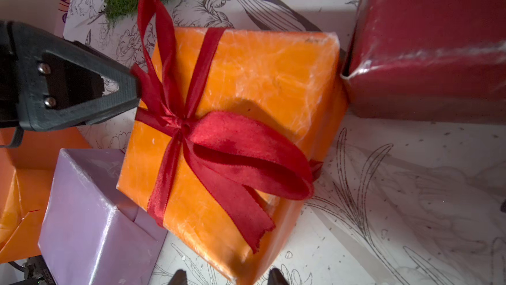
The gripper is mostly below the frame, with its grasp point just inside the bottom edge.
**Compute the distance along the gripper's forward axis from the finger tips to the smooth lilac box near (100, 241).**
approx. 68 mm

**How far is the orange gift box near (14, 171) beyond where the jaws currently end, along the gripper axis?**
approx. 133 mm

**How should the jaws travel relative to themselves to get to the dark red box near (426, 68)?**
right by 77 mm, up by 87 mm, forward by 22 mm

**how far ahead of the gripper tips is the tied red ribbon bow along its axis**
approx. 28 mm

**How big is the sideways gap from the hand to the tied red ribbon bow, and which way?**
right by 7 mm

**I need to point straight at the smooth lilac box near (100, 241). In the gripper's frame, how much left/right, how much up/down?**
left by 115 mm, down by 46 mm

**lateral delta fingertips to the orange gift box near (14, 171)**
left by 243 mm

